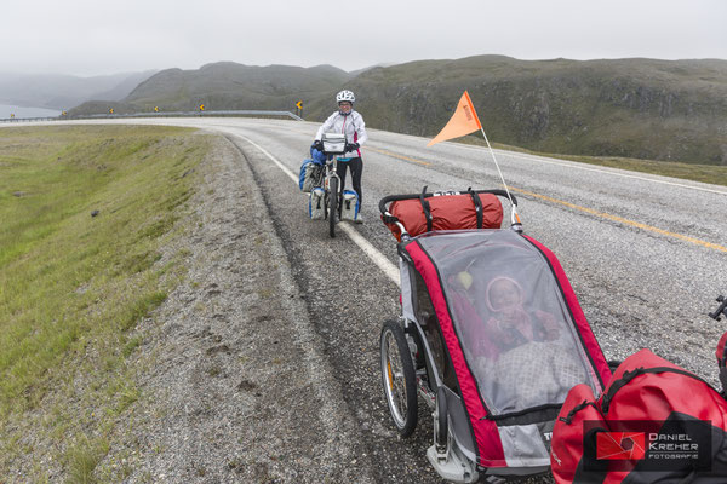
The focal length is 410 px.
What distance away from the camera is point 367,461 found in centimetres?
255

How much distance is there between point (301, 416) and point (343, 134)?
15.1 feet

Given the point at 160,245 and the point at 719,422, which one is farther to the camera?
the point at 160,245

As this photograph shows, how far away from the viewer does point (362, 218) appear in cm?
716

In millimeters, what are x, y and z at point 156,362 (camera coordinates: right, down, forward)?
(-2027, 1183, 4004)

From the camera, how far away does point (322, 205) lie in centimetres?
670

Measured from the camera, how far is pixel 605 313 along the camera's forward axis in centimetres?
405

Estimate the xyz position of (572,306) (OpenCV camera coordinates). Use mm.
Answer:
(1260, 391, 2459)

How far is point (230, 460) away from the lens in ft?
8.78

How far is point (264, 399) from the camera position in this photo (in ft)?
10.3

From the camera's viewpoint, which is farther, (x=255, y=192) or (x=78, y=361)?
(x=255, y=192)

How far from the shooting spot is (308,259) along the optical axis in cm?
550

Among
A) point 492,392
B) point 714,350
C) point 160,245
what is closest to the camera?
point 492,392

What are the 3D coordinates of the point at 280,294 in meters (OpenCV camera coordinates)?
(-0.95, 0.60, 4.67)

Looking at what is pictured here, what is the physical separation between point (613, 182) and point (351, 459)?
10177 millimetres

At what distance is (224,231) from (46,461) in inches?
168

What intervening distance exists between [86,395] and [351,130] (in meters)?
5.11

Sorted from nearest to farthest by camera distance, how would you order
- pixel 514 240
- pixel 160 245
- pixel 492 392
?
pixel 492 392 → pixel 514 240 → pixel 160 245

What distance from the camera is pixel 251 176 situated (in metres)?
10.9

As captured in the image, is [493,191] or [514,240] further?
[493,191]

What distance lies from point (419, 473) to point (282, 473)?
844 mm

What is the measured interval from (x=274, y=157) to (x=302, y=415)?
11.9m

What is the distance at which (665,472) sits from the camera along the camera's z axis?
4.35ft
